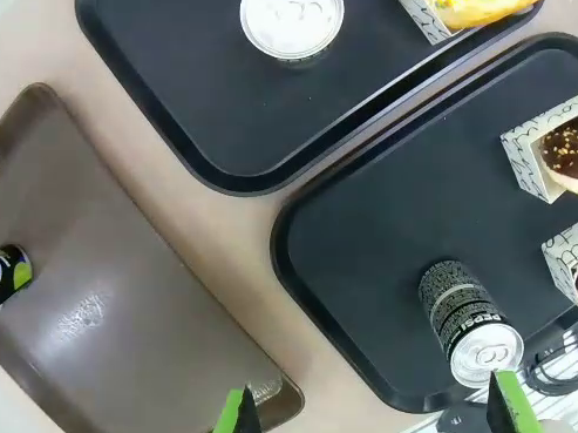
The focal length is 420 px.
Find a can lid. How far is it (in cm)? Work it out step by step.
Pixel: (494, 347)
Opposite edges: (452, 374), (519, 334)
Size in pixels = √((519 − 452)² + (374 − 334)²) = 78 px
Physical size ≈ 5.2 cm
Depth = focal length × physical size / size in pixels = 420 × 5.2 / 78 = 28.0 cm
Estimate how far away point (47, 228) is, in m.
0.325
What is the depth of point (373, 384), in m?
0.404
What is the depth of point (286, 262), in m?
0.354
